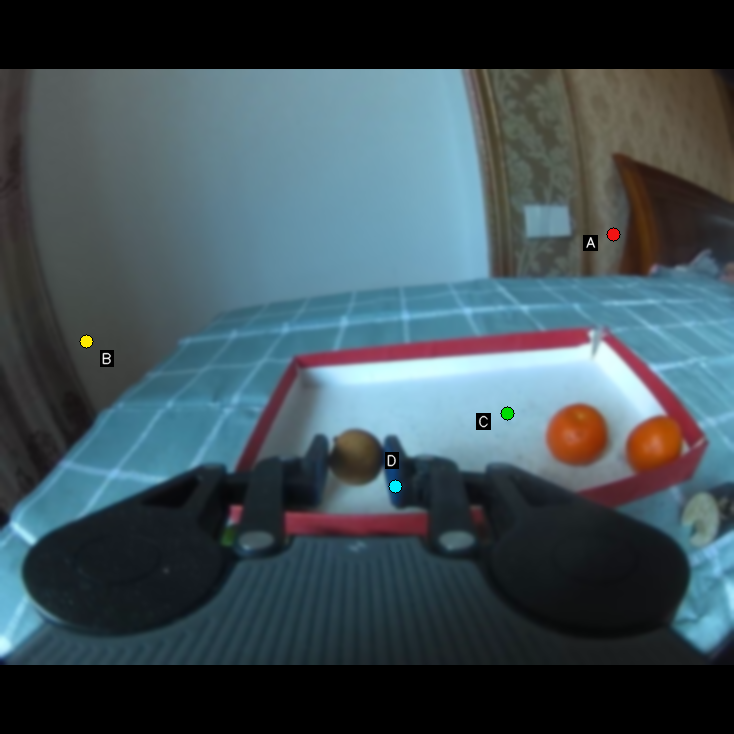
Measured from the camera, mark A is 0.902 meters away.
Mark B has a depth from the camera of 0.754 meters.
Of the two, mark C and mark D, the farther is mark C.
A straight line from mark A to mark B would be 1.735 meters long.
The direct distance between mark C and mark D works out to 0.184 meters.
